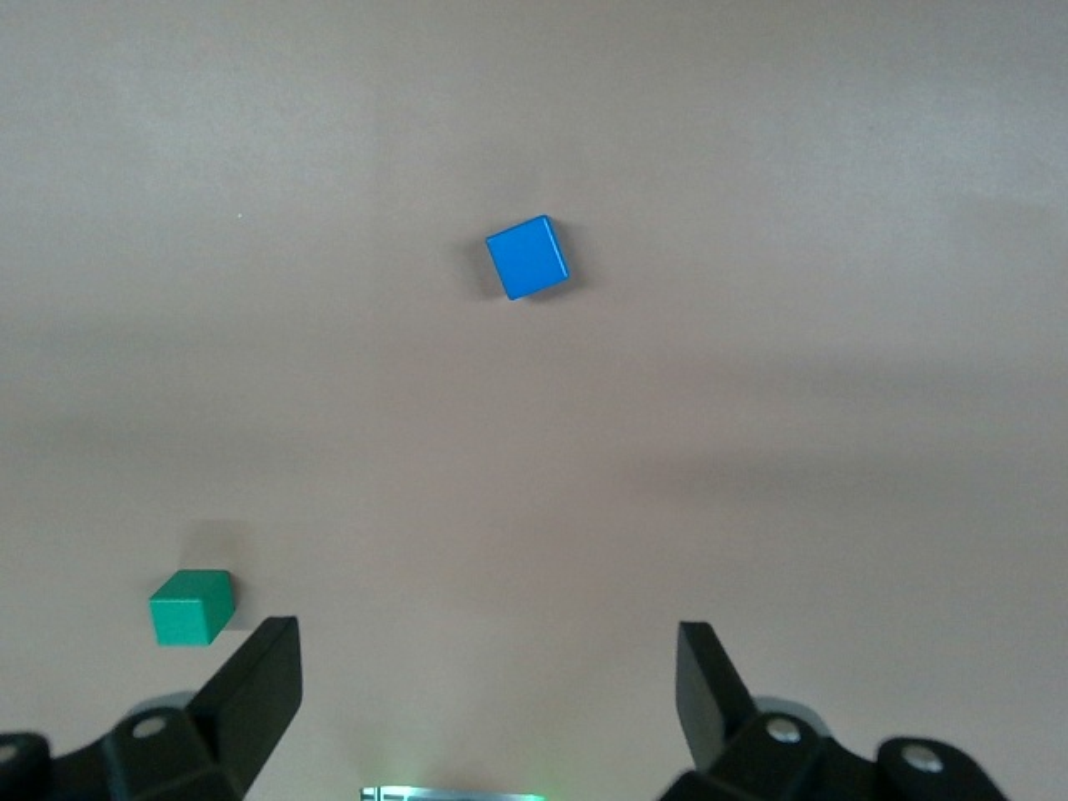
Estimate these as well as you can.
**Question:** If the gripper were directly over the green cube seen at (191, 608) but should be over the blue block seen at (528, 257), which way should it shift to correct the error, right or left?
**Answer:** right

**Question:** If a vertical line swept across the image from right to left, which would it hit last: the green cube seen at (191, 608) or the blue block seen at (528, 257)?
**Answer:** the green cube

